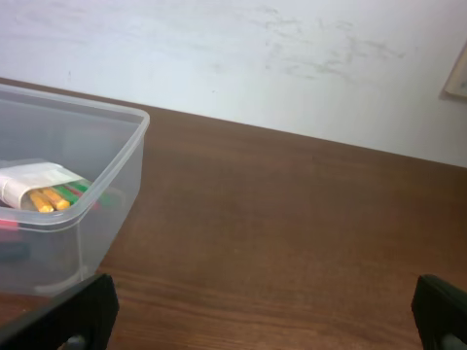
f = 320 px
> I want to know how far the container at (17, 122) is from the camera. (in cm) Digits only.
34.6
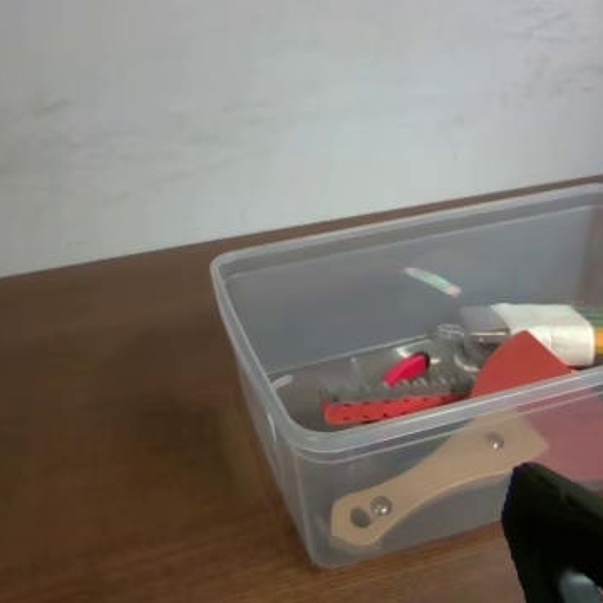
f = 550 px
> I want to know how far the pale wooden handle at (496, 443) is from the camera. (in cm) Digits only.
23.1
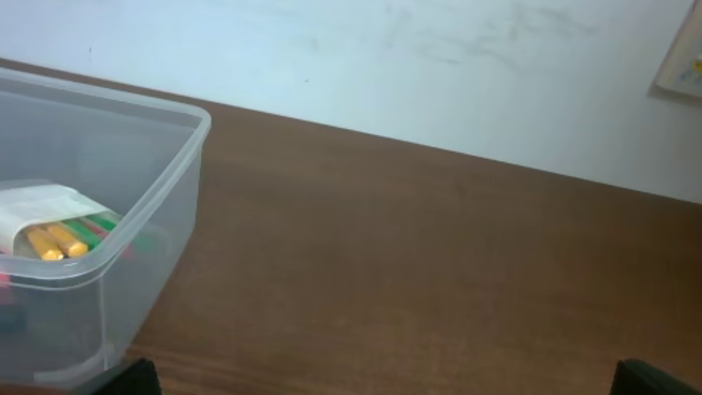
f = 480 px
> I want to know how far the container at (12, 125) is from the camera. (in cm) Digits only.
34.5
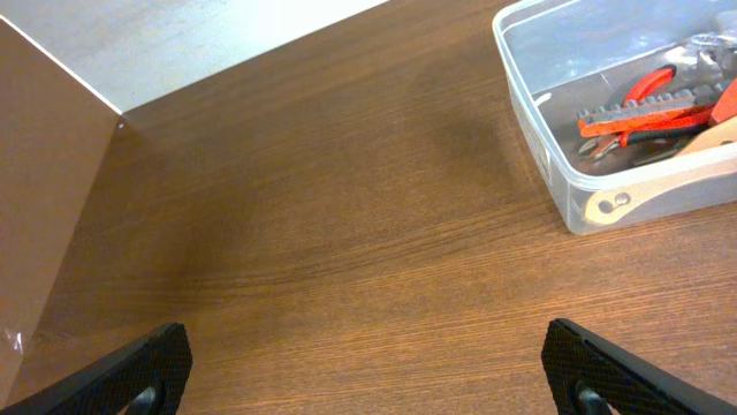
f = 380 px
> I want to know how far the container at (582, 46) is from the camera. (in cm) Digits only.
34.0
